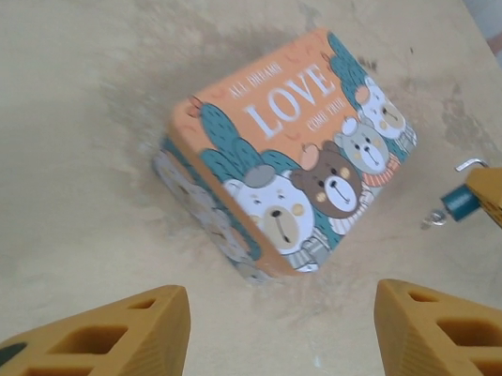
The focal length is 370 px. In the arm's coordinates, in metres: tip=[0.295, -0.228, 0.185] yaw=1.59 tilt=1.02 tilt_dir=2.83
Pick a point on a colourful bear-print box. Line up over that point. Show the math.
Colourful bear-print box: at (278, 155)
Where the gripper would land: (154, 335)
Gap right in the picture: about 0.048 m
Gap up in the picture: about 0.104 m
Picture right, in the arm's axes = (cos(yaw), sin(yaw)) = (cos(1.59), sin(1.59)) = (-0.019, 1.000)
Picture up, in the arm's axes = (-sin(yaw), cos(yaw)) = (-1.000, -0.019)
Move = gap right * picture right + gap up * picture up = 0.048 * (-0.019, 1.000) + 0.104 * (-1.000, -0.019) = (-0.105, 0.046) m
New position = tip + move = (0.295, -0.228) + (-0.105, 0.046) = (0.190, -0.182) m
Length of the move = sqrt((-0.105)^2 + 0.046^2) = 0.115 m
Already lined up (within 0.02 m)? 0.115 >= 0.02, so no
